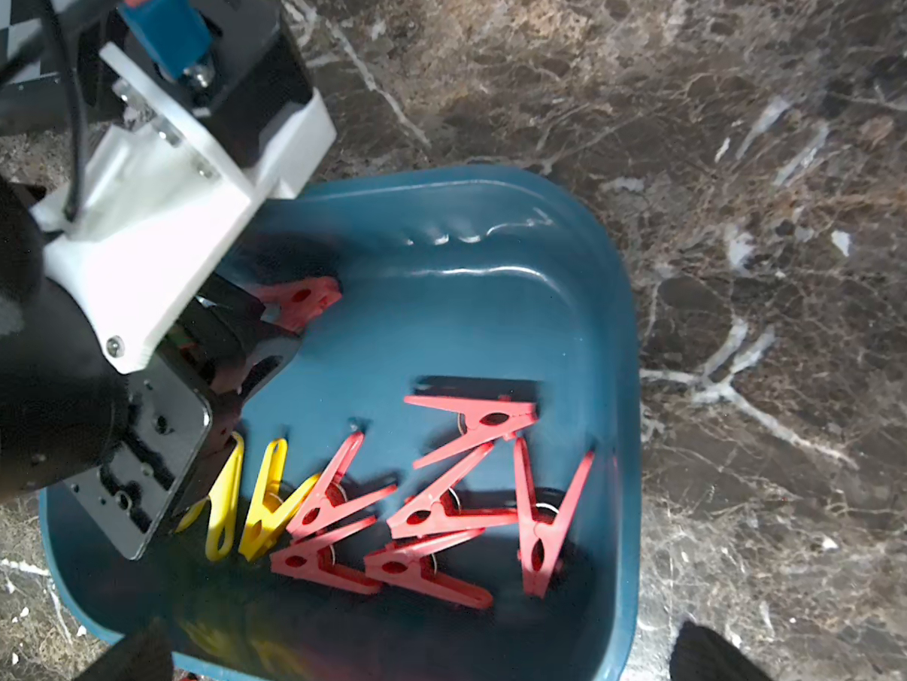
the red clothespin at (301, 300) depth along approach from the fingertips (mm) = 157
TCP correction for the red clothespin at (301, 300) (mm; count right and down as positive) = (-55, -5)
